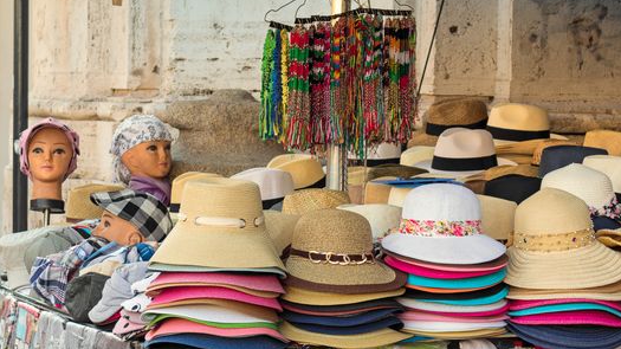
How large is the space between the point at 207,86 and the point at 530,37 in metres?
2.09

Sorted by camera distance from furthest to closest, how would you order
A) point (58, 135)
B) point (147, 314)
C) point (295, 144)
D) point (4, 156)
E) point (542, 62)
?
point (4, 156) > point (542, 62) > point (58, 135) > point (295, 144) > point (147, 314)

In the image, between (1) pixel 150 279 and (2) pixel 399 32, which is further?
(2) pixel 399 32

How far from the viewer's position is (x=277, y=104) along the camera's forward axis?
15.5ft

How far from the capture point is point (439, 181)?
4680mm

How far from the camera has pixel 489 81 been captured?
7523 mm

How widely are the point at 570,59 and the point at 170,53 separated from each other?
8.32 ft

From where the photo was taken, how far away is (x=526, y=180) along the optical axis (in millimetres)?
4602

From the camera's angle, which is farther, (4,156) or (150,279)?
(4,156)

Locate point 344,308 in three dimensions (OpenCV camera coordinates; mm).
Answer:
(94, 366, 3334)

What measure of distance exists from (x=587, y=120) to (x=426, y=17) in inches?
45.5

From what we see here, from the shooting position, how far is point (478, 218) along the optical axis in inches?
141

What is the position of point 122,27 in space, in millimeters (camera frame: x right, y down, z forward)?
(-1238, -965, 8012)

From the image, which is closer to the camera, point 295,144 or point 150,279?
point 150,279

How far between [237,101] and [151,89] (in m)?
0.89

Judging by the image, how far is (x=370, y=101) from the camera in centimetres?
470

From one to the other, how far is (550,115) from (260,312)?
14.6ft

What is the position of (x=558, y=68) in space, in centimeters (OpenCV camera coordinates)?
(153, -66, 750)

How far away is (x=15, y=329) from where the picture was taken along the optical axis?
4267 millimetres

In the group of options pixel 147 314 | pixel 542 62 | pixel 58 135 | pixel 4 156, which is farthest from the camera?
pixel 4 156

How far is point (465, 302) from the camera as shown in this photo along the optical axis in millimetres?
3424

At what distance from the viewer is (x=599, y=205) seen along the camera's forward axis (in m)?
3.97

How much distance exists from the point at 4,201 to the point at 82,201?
436 cm
